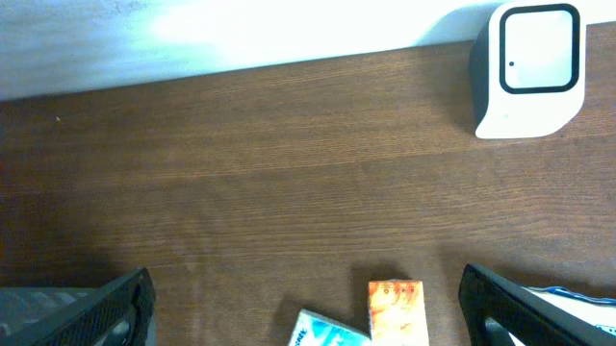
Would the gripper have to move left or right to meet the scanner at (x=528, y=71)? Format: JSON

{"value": "right"}

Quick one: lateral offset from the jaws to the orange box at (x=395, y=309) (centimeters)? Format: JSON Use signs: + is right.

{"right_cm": 8.4}

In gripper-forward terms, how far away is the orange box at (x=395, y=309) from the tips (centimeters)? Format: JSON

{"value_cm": 14.3}

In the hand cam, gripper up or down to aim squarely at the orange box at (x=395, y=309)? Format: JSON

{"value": "down"}

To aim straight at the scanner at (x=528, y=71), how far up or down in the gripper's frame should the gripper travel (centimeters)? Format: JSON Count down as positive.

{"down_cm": -2.8}

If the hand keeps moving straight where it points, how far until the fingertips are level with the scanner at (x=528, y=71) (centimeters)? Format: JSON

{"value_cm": 25.4}

